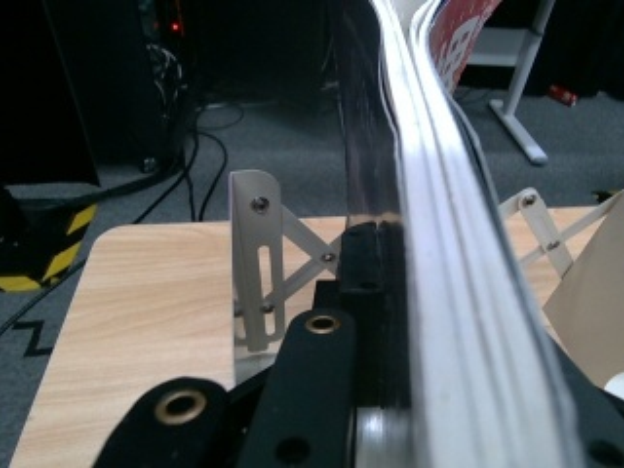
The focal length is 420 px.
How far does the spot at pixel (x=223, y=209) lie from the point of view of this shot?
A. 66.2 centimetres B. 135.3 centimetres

B.

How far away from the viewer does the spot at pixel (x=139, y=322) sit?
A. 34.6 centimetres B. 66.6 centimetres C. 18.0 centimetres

A.

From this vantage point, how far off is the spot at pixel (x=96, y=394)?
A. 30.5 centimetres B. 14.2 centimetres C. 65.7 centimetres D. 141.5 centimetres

A.

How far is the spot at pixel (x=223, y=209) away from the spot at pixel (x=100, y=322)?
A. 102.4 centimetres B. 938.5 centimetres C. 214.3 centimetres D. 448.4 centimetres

A.

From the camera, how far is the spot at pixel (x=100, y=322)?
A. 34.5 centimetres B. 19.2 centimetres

A.

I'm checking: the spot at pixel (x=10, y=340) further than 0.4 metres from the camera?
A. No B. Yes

B.

